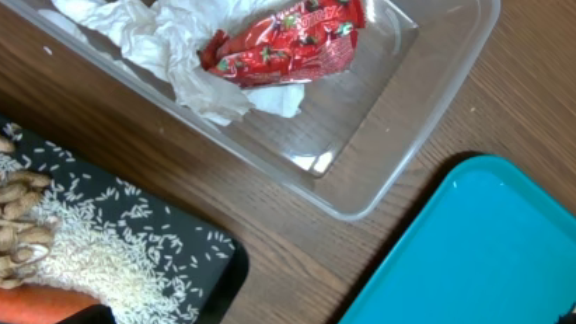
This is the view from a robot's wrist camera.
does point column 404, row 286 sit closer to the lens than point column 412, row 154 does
no
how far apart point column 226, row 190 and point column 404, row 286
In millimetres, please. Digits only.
180
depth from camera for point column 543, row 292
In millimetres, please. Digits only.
422
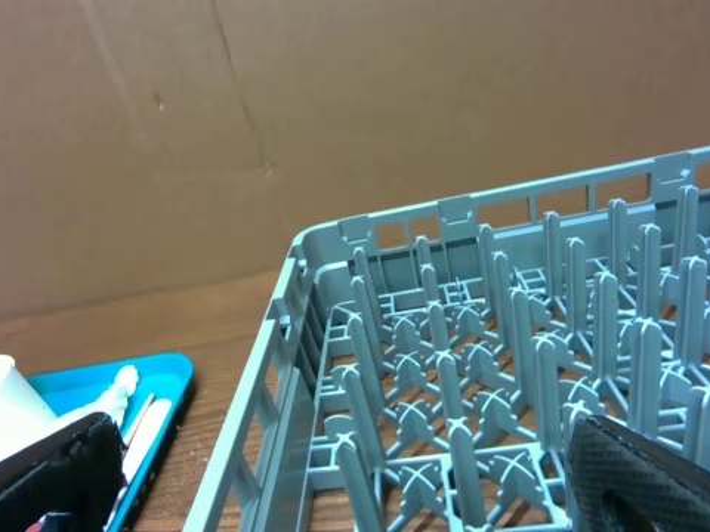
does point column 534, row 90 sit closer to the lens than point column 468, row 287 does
no
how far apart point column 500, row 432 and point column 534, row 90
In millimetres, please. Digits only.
391
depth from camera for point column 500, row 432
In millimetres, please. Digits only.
316
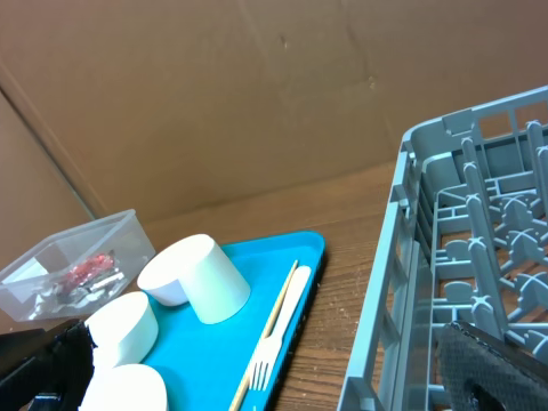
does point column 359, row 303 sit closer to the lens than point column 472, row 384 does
no
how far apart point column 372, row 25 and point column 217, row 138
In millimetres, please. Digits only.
342
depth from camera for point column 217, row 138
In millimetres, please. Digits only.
718
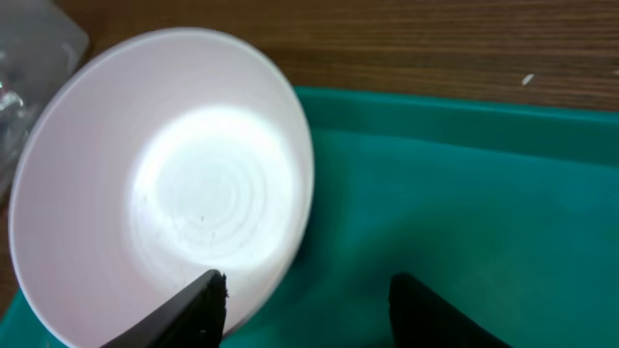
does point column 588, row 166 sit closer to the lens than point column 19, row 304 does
yes
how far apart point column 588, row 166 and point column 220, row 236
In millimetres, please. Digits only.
154
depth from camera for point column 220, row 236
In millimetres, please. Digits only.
147
